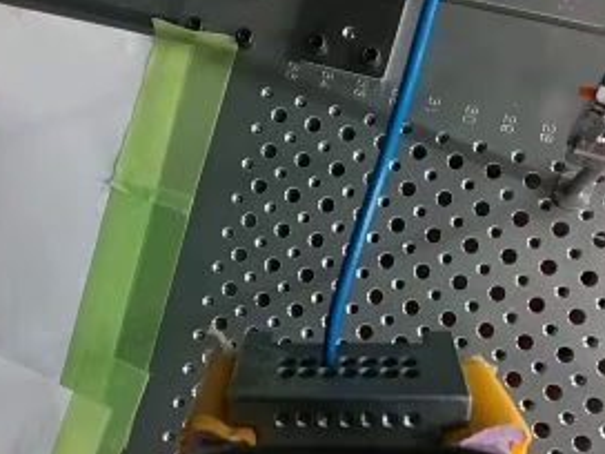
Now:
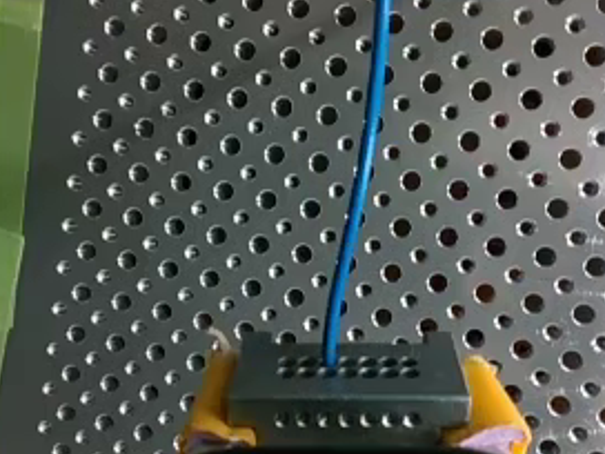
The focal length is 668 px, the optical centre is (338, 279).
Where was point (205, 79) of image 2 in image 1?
[315, 268]
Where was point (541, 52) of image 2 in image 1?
[584, 278]
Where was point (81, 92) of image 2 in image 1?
[214, 266]
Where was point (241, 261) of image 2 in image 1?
hidden
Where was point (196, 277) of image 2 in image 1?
hidden
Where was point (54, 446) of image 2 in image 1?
out of view
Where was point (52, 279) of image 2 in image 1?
[166, 411]
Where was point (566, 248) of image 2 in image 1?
[597, 437]
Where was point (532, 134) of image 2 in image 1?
[575, 343]
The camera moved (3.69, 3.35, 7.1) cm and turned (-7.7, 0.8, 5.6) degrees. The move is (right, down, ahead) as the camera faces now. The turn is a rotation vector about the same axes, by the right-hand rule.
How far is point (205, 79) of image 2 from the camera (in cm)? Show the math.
Match in image 1: (315, 268)
Lens distortion: small
Without the rotation = (315, 268) rotated by (7.7, -0.8, -5.6) degrees = (300, 180)
Parallax in y = 180 - 79 = 101 px
Pixels from centre = 180 - 279 = -99 px
Depth = (focal length * move down - pixels from centre * move ahead) / parallax = (668 * 3.35 - (-99) * 7.1) / 101 = (2237.8 - (-702.9)) / 101 = 2940.7 / 101 = 29.1 cm
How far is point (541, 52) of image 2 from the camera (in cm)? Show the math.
Match in image 1: (584, 278)
Lens distortion: small
Without the rotation = (584, 278) rotated by (7.7, -0.8, -5.6) degrees = (571, 164)
Parallax in y = 164 - 52 = 112 px
Pixels from centre = 164 - 279 = -115 px
Depth = (focal length * move down - pixels from centre * move ahead) / parallax = (668 * 3.35 - (-115) * 7.1) / 112 = (2237.8 - (-816.5)) / 112 = 3054.3 / 112 = 27.3 cm
